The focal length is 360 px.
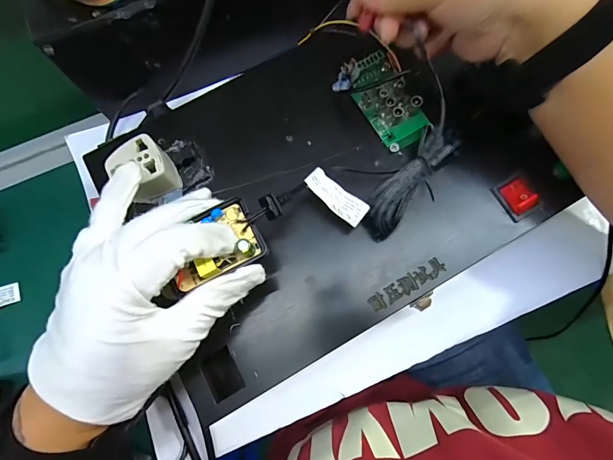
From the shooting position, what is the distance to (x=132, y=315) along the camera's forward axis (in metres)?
0.169

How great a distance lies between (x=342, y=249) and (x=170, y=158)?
150mm

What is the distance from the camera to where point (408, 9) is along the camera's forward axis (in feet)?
0.729

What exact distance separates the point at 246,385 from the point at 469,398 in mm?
165

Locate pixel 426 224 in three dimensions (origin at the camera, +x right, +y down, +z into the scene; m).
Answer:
(0.089, -0.004, 0.267)

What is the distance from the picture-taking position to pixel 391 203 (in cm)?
24.7

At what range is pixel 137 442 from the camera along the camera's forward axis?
271mm

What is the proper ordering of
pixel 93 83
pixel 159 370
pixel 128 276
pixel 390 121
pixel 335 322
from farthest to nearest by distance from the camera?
pixel 93 83 → pixel 390 121 → pixel 335 322 → pixel 159 370 → pixel 128 276

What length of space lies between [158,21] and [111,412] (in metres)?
0.277

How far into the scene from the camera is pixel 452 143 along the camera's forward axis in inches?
10.14

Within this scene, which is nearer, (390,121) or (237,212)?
(237,212)

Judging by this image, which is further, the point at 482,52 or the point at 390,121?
the point at 390,121

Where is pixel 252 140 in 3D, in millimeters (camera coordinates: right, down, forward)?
(-43, -72, 288)

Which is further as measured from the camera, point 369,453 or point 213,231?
point 369,453

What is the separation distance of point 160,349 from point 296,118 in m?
0.197

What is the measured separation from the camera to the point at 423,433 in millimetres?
234

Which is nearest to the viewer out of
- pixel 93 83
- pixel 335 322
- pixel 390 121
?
pixel 335 322

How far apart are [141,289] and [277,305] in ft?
0.342

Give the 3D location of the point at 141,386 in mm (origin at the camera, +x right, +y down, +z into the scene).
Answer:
(-85, 81, 186)

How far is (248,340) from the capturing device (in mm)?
247

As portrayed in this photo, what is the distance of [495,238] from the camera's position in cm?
25.6

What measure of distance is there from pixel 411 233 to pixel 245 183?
0.130 metres

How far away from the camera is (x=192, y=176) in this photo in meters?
0.274
